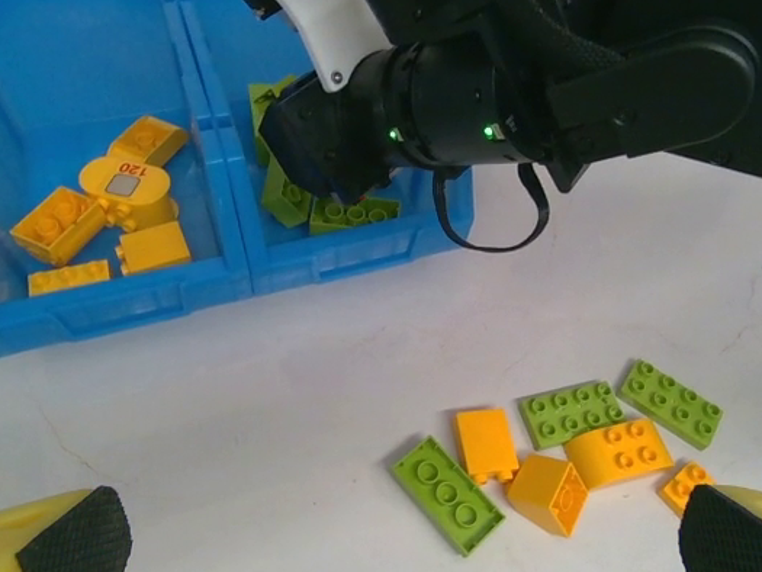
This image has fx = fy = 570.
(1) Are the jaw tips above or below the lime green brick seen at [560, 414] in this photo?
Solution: Below
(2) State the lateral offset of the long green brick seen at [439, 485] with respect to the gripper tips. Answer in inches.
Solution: 0.9 in right
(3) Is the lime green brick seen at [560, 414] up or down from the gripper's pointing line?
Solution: Down
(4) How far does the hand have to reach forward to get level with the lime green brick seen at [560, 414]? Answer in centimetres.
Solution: ~22.9 cm
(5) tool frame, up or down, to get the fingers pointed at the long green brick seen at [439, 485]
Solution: Down
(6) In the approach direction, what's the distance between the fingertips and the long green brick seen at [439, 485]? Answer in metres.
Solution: ~0.180 m
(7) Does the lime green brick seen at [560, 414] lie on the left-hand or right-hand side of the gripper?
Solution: Right
